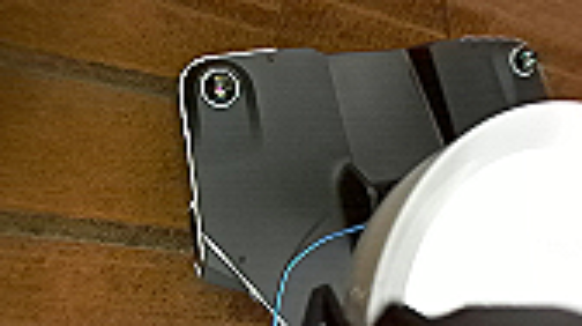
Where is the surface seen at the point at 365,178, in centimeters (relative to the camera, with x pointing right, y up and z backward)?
(10.8, -2.3, -45.8)

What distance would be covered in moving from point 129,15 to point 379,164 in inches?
24.81

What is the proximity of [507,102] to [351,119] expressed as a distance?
29.3cm

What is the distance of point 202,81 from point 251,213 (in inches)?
7.57

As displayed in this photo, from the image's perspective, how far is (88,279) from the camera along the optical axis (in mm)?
628

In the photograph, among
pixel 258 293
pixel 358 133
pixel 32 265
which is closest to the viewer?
pixel 258 293

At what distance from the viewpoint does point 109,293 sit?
63.4 centimetres

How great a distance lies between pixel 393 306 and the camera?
137 millimetres

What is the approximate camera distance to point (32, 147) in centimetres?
62.9

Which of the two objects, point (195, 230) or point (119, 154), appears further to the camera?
point (119, 154)

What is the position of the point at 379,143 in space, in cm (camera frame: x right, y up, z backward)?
(14.3, 3.1, -51.0)

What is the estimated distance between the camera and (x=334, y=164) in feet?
1.495

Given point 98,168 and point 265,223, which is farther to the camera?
point 98,168

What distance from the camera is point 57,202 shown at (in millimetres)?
628

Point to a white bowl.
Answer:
(490, 216)

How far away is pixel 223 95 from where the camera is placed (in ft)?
1.435

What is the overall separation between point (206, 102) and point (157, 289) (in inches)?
17.46

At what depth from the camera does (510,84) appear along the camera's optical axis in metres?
0.564
